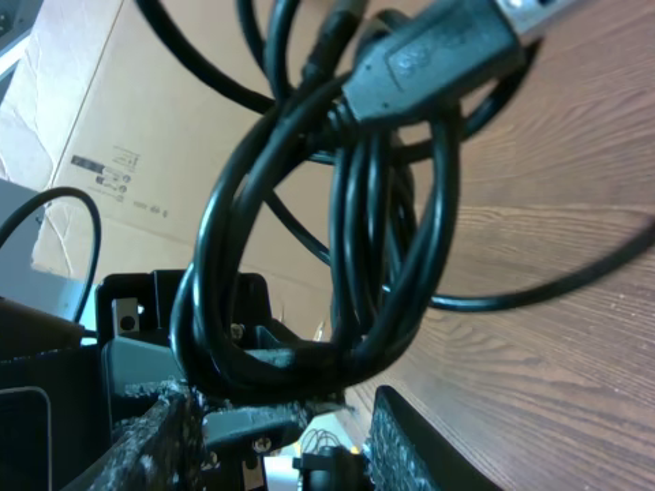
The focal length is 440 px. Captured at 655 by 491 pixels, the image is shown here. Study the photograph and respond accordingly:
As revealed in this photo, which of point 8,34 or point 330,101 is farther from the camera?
point 8,34

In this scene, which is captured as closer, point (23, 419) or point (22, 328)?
point (23, 419)

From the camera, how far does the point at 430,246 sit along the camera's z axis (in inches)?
3.48

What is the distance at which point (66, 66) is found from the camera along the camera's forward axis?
2.989ft

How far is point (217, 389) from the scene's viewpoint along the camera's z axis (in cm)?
9.6

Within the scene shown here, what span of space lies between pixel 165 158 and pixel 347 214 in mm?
970

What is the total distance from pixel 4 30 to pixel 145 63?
3318 mm

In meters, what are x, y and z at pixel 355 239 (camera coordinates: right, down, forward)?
(0.006, -0.001, 0.099)

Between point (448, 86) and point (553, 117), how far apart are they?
56.7 cm

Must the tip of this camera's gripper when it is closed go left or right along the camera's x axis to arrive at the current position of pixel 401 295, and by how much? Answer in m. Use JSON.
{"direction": "right", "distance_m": 0.023}

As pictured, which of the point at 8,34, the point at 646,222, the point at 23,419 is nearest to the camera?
the point at 23,419

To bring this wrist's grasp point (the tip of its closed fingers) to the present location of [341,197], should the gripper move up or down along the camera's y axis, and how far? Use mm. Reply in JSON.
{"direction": "up", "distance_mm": 45}

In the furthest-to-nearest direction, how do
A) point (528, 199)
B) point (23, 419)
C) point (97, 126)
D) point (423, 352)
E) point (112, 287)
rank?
point (97, 126) > point (423, 352) > point (528, 199) > point (112, 287) > point (23, 419)

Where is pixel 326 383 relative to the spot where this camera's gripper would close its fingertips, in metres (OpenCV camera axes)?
(0.007, -0.002, 0.010)

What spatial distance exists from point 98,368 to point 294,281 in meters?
0.901

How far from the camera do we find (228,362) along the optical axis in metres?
0.092

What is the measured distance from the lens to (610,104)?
1.604 ft

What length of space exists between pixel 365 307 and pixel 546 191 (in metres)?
0.502

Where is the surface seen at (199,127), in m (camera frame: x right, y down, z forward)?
(-0.291, -0.268, 0.988)

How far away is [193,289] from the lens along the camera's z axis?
8.9cm

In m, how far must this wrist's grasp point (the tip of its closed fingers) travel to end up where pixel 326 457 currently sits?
0.437

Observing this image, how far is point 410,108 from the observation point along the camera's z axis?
78mm

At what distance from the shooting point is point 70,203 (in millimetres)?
924

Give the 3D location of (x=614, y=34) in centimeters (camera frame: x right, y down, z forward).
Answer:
(32.0, -23.6, 51.6)

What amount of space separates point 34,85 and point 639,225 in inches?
42.30

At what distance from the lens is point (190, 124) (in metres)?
0.982

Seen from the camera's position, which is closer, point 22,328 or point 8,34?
point 22,328
